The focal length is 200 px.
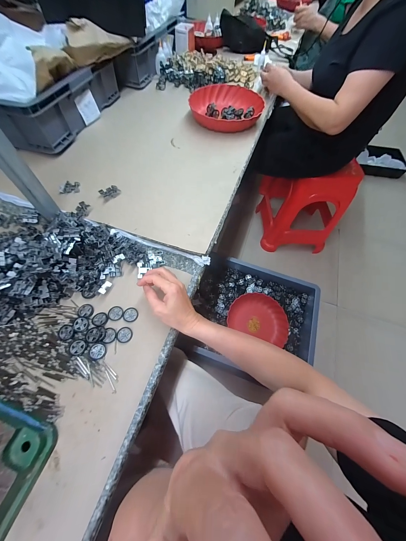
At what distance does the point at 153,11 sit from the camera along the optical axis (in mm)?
779

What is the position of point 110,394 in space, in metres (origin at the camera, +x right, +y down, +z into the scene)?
(-0.148, 0.199, 0.329)

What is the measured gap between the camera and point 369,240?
5.420 feet

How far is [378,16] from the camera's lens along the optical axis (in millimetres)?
510

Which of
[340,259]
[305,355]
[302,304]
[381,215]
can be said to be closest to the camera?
[305,355]

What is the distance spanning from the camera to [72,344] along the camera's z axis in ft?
1.18

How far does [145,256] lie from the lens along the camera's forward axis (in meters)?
0.44

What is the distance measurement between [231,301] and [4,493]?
2.363 feet

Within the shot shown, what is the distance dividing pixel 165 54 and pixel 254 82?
1.228 ft

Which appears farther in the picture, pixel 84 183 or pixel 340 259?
pixel 340 259

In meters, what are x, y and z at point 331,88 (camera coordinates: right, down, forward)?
(0.415, -0.587, 0.660)

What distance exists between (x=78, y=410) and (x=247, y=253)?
44.94 inches

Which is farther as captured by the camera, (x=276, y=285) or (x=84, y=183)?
(x=276, y=285)

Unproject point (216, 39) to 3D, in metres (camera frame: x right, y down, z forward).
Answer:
(0.066, -1.097, 0.973)

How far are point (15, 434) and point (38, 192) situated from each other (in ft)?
1.34

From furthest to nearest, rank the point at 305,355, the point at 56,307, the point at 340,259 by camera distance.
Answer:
the point at 340,259 → the point at 305,355 → the point at 56,307

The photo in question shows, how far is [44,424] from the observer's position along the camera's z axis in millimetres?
300

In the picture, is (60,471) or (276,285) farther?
(276,285)

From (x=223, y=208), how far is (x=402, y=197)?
1.86 m

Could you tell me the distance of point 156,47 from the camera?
2.581ft

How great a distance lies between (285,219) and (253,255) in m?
0.29

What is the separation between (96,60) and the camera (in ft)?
1.96

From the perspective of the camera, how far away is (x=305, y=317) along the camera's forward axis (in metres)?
0.84
